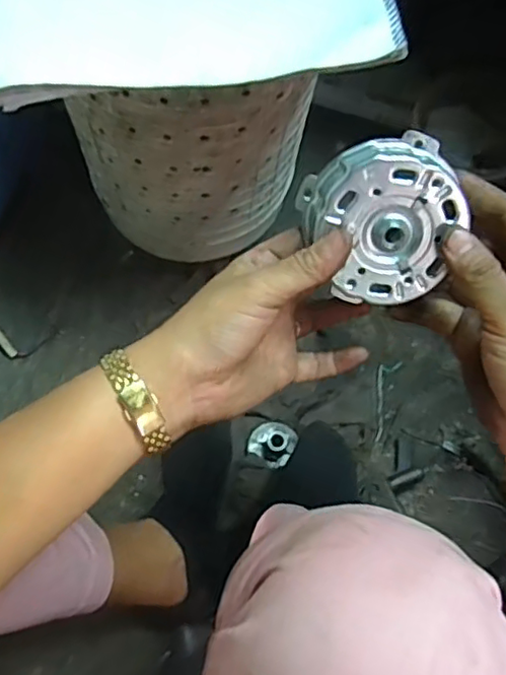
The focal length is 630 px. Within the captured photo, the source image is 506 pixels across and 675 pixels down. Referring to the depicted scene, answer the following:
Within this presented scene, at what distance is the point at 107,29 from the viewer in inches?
18.38

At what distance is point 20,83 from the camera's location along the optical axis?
429 millimetres

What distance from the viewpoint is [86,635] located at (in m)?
0.67

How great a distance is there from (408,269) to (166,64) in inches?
10.16

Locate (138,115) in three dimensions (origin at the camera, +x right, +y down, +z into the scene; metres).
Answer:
(-0.095, -0.185, 0.512)

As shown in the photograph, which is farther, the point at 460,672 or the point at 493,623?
the point at 493,623

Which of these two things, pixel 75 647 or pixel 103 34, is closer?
pixel 103 34

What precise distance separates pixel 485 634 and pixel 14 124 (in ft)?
2.50

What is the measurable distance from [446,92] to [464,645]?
0.72 meters

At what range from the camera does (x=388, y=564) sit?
235mm

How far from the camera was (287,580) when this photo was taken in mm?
247

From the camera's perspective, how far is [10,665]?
2.146 ft

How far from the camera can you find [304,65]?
0.44 metres

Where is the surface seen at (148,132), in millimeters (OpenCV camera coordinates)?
(-90, -176, 531)

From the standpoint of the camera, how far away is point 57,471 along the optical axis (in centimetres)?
28.0

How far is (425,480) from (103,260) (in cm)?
48.6

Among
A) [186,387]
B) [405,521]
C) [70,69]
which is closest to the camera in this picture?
[405,521]

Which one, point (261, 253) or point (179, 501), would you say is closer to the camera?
point (261, 253)

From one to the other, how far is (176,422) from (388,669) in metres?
0.15

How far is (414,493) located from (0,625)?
46.4cm

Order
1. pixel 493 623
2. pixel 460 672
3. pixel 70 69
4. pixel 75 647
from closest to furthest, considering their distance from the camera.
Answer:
1. pixel 460 672
2. pixel 493 623
3. pixel 70 69
4. pixel 75 647

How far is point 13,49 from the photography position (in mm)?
439

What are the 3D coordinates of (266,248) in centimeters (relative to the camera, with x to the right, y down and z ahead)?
(0.7, -5.0, 34.9)
